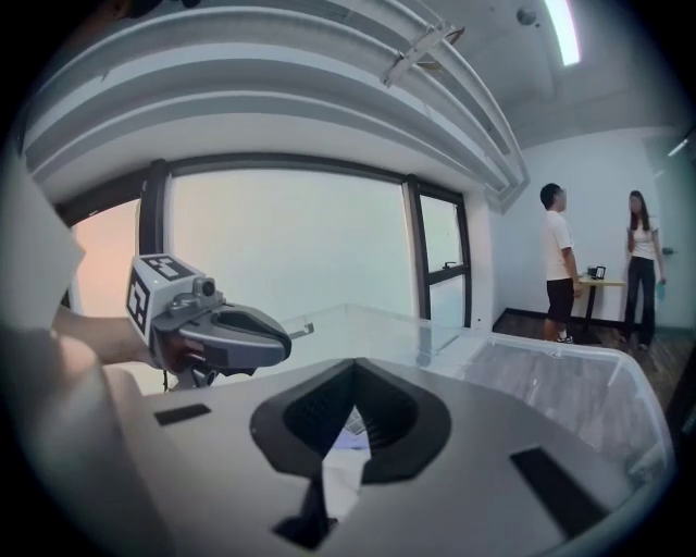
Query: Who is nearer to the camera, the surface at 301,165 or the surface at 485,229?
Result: the surface at 301,165
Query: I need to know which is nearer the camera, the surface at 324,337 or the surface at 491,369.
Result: the surface at 491,369
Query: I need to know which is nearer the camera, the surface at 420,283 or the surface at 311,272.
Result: the surface at 311,272
